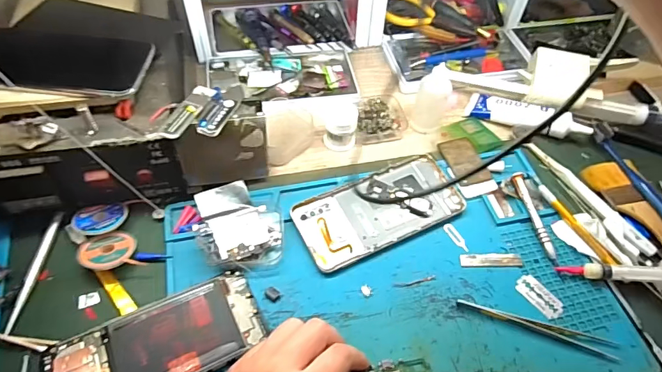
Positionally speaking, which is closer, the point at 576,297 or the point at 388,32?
the point at 576,297

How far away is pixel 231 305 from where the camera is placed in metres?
0.360

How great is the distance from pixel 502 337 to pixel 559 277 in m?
0.085

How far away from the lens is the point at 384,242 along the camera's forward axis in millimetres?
407

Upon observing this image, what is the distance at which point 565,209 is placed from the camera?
0.427 metres

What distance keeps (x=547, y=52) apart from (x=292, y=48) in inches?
11.98

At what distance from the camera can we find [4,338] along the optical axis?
0.341 m

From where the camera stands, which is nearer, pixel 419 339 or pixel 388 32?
pixel 419 339

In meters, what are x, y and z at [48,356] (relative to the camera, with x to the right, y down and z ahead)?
(-0.212, 0.128, 0.330)

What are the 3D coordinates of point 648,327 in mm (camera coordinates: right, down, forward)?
(272, 121, 364)

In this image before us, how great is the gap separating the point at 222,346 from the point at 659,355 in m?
0.355

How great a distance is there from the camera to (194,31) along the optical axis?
52.5 cm

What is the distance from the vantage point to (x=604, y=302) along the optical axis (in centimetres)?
37.7

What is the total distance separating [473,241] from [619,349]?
0.144 m

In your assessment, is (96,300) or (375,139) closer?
(96,300)

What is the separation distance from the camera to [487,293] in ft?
1.246

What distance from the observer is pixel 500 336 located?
1.170ft

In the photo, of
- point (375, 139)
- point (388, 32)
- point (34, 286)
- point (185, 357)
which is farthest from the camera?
point (388, 32)

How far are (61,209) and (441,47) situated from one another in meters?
0.491

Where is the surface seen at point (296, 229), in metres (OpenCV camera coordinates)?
(-0.032, 0.040, 0.404)

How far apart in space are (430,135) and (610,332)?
0.257m

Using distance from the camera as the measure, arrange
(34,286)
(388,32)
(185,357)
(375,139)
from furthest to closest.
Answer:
(388,32) → (375,139) → (34,286) → (185,357)

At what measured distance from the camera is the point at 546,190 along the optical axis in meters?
0.437
